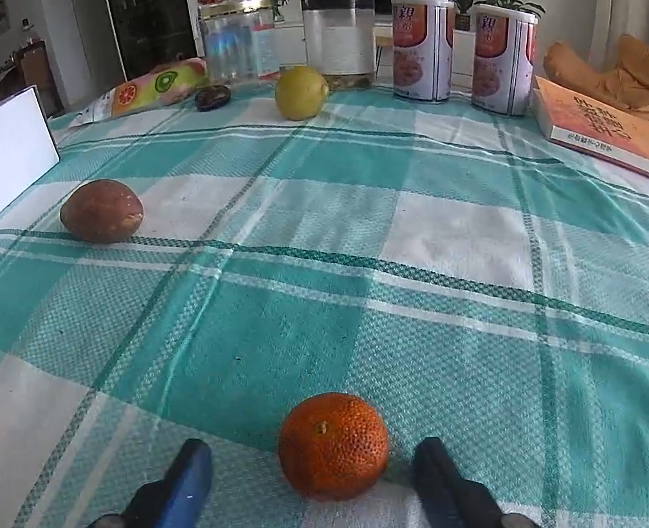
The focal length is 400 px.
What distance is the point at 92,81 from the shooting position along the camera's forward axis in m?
3.572

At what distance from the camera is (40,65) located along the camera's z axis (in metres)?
2.919

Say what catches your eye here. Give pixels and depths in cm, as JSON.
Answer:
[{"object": "orange book", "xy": [619, 136], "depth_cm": 29.9}, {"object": "small orange", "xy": [333, 445], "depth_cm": 9.4}]

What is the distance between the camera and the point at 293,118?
34.9 cm

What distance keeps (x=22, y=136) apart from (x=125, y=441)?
0.372 meters

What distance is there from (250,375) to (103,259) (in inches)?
5.12

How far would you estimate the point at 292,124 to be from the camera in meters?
0.344

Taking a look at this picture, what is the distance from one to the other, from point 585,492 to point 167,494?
0.425 ft

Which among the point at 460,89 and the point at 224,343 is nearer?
the point at 224,343

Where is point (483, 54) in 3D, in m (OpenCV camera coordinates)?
(0.162, -0.226, 0.349)

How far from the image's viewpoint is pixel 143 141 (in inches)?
14.32

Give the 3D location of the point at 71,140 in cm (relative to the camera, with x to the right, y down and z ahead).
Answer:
(-32.8, -18.3, 43.3)

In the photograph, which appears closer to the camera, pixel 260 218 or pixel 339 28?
pixel 260 218

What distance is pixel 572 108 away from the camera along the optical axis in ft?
1.101

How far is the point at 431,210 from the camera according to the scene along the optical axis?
22.2cm

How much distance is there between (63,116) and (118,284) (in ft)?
2.013

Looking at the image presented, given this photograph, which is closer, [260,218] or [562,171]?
[260,218]

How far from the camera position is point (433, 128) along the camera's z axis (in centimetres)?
33.0
